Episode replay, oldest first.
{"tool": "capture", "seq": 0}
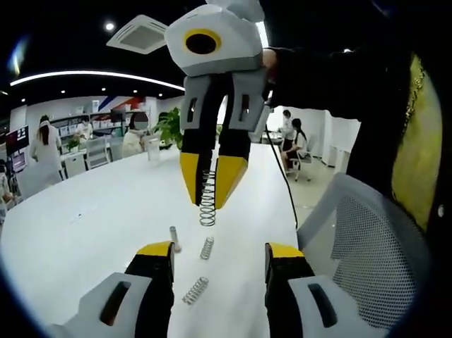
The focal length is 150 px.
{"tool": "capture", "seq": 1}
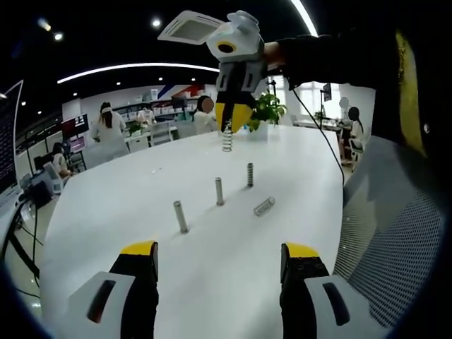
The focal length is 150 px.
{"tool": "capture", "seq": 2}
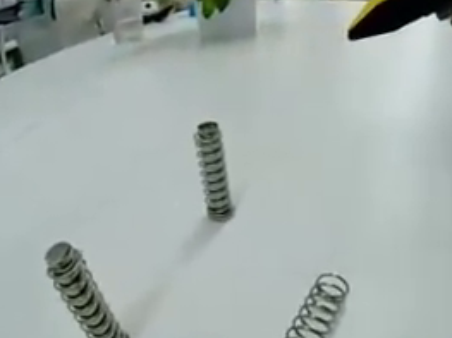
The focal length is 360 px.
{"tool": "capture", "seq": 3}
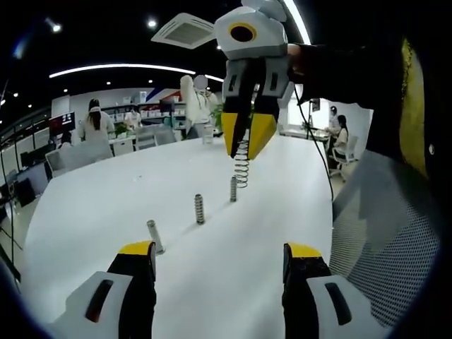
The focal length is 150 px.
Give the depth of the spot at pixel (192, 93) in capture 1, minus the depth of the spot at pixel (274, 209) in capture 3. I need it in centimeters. 548.7
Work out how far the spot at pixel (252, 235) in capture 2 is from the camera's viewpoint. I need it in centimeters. 20.2
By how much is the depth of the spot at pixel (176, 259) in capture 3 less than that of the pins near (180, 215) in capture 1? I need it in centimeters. 3.6
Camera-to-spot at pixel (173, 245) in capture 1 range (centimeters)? 20.8
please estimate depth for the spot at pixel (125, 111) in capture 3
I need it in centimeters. 414.7
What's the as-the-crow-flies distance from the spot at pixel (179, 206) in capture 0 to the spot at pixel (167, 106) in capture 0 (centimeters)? 696.6
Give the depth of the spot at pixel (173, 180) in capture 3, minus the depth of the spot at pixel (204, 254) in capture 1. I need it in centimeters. 27.6
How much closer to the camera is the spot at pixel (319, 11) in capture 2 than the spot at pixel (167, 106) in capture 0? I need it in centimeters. 492.3
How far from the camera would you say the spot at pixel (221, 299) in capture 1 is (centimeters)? 12.6
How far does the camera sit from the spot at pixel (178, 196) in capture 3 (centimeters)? 36.7
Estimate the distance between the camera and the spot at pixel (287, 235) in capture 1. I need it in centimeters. 20.8
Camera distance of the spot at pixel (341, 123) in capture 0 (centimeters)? 290.1
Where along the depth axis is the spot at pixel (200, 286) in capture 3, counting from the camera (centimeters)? 14.6
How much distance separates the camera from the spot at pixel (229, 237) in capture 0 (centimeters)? 29.8
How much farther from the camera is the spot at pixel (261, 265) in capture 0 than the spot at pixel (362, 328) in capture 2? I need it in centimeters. 8.5
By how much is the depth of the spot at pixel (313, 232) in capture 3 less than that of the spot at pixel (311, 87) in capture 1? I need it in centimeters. 364.3
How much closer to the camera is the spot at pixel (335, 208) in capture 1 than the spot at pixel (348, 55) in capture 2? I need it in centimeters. 31.3
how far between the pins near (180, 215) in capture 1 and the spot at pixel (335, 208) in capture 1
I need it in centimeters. 30.2
